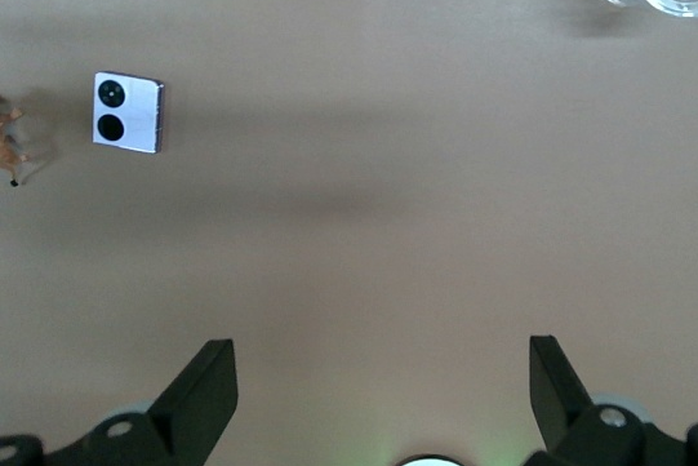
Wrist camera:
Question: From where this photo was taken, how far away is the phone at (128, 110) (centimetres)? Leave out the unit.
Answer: 56.9

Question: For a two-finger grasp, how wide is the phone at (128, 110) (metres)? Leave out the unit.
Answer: 0.078

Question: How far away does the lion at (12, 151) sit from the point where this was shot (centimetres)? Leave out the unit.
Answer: 59.6

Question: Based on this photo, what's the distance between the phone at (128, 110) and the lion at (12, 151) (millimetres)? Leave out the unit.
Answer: 166

